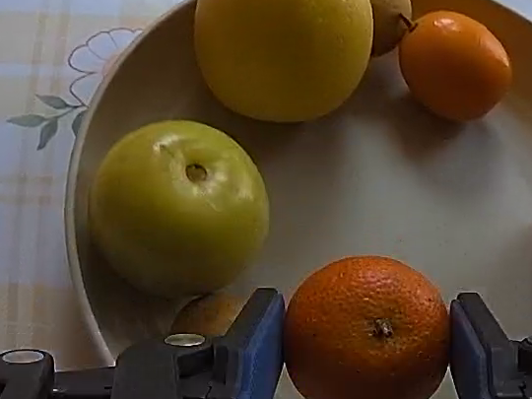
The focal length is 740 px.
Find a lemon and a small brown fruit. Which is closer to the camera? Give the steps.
Lemon: pixel (286, 2), depth ≈ 20.8 cm
Small brown fruit: pixel (401, 25), depth ≈ 25.4 cm
Comparison: 20.8 < 25.4
Closer to the camera: lemon
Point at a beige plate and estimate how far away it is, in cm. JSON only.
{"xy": [378, 175], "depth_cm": 24.6}
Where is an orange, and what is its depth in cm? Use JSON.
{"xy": [367, 322], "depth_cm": 13.2}
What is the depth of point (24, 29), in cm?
24.4
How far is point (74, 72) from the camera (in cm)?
24.0
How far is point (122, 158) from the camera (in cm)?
17.7
